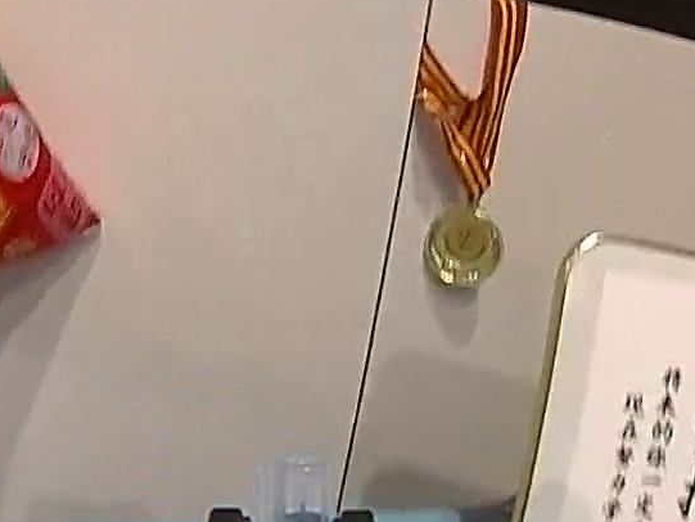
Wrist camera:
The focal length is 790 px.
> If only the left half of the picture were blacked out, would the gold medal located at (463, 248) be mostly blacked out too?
no
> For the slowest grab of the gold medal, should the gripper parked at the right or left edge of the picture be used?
left
